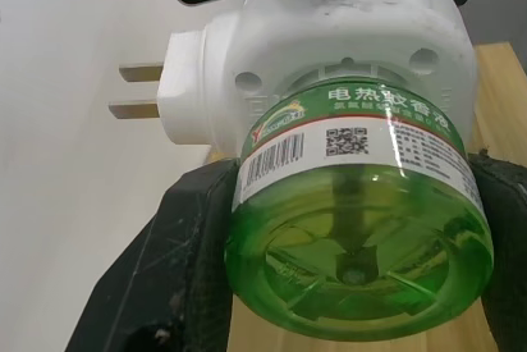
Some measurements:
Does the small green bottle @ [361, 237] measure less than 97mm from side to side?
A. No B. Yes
B
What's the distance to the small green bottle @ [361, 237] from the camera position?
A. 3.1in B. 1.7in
A
